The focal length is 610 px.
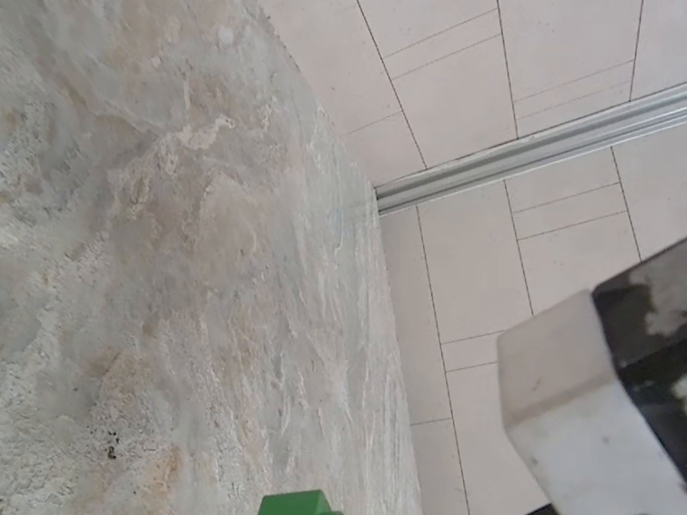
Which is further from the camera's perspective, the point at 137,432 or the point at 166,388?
the point at 166,388

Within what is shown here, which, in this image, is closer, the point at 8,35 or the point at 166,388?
the point at 8,35

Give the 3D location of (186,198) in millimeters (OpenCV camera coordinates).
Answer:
(-87, -28, 325)

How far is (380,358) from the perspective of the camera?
0.670 metres

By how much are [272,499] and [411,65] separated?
607 mm

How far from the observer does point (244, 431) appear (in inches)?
12.64

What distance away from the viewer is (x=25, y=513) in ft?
0.558

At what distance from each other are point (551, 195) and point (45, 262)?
75.7cm

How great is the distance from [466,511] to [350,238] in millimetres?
359

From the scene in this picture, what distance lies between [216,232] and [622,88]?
637 mm

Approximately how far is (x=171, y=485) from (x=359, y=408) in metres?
0.312

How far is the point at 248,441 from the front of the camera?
32.4cm

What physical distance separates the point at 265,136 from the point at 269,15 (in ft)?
0.619

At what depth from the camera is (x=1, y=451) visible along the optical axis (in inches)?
6.62

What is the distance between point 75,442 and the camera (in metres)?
0.198

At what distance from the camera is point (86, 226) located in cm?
23.7

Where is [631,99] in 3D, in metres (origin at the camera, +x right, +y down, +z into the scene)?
(0.341, -0.172, 0.836)

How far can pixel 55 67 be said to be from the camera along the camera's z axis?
24.5 centimetres

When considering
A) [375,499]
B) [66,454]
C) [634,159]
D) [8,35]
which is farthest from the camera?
[634,159]

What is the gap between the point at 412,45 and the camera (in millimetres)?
683

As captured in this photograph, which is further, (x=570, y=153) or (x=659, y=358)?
(x=570, y=153)

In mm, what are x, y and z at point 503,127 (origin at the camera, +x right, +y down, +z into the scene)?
(192, -146, 835)

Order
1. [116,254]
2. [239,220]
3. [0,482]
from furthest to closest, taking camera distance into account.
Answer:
[239,220] → [116,254] → [0,482]
